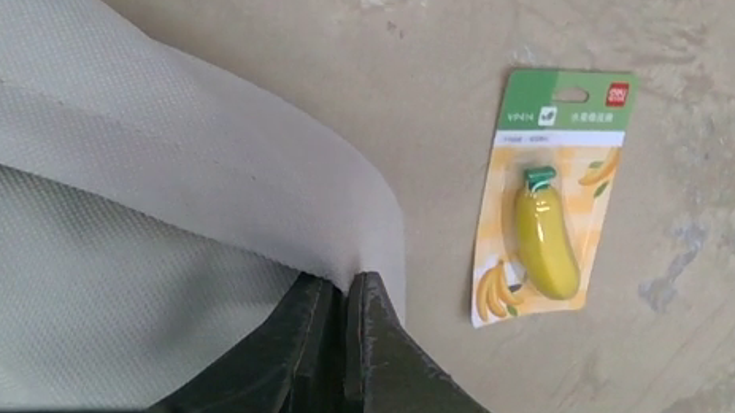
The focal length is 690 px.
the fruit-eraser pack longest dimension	5.1 inches
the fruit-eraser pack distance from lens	12.8 inches
